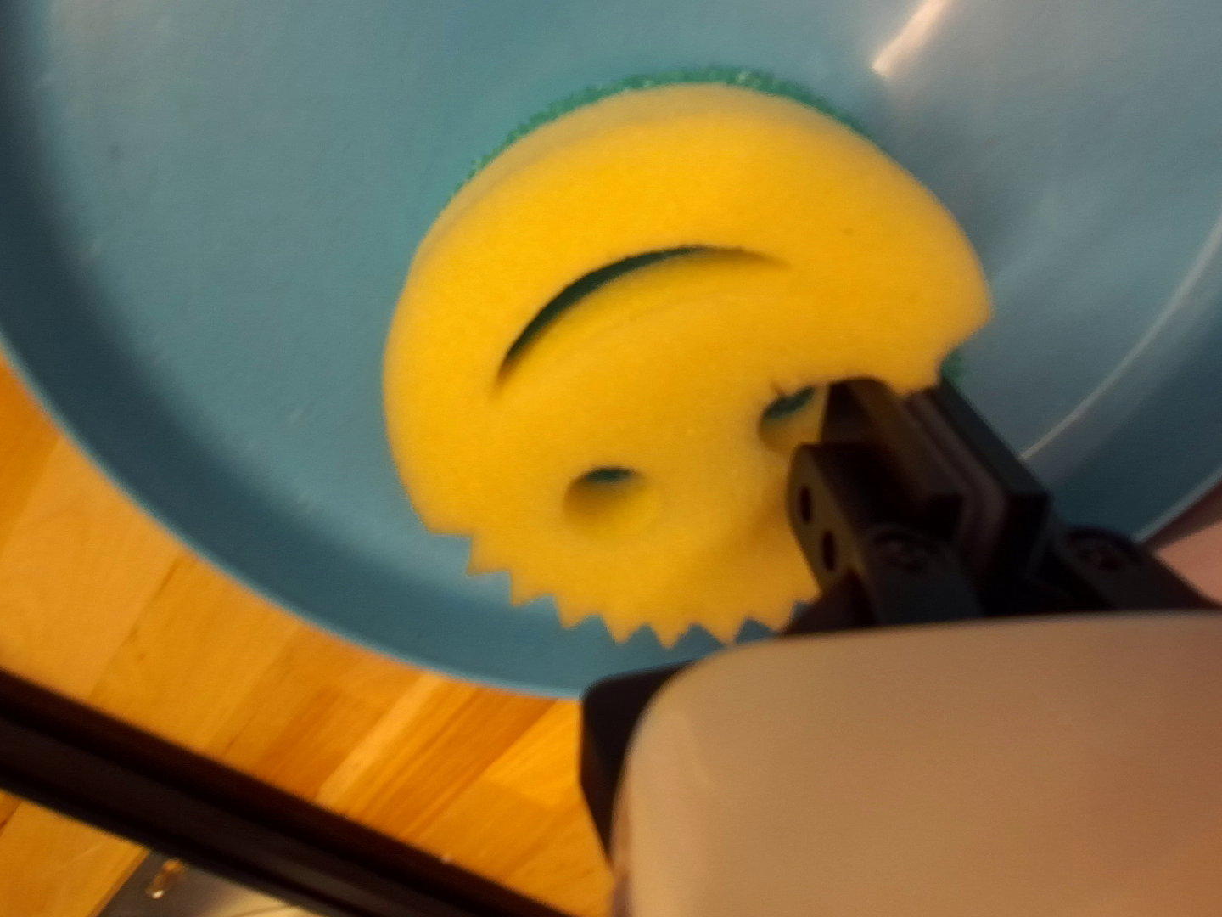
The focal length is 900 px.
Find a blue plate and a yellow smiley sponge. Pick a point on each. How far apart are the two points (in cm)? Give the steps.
Blue plate: pixel (193, 157), depth ≈ 16.8 cm
Yellow smiley sponge: pixel (691, 259), depth ≈ 14.0 cm
Difference in the image plane ≈ 9.1 cm
Depth difference = 16.8 − 14.0 = 2.8 cm
Distance = √(difference in the image plane² + depth difference²) = √(9.1² + 2.8²) = 9.5 cm
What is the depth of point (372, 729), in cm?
25.5
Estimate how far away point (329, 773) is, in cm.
26.5
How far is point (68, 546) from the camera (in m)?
0.22
